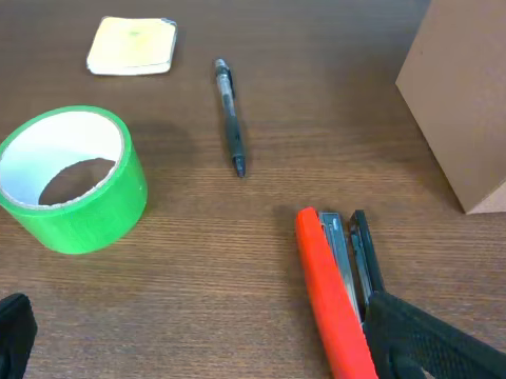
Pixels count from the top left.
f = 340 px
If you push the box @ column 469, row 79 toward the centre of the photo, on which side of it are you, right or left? right
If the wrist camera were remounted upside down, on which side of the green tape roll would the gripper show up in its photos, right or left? left
